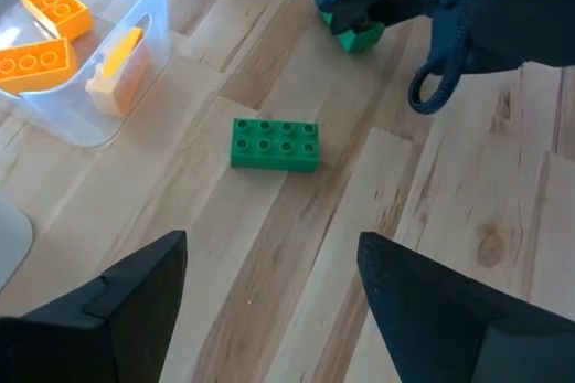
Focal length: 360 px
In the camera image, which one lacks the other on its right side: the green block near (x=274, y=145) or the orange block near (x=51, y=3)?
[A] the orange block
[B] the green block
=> [B] the green block
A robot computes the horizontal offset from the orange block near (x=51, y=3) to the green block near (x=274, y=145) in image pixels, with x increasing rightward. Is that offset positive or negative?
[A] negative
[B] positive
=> [B] positive
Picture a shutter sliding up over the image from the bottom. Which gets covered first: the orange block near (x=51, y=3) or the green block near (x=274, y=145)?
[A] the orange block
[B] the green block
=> [B] the green block
